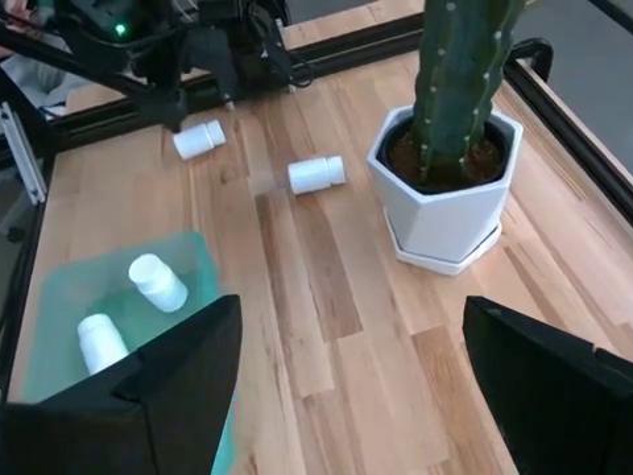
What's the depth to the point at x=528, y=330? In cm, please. 8.3 cm
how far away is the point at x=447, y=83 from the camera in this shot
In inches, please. 12.4 in
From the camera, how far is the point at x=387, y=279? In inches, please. 19.0 in
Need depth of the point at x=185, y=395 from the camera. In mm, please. 70 mm
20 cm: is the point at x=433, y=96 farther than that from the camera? yes
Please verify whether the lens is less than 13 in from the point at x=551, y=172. no
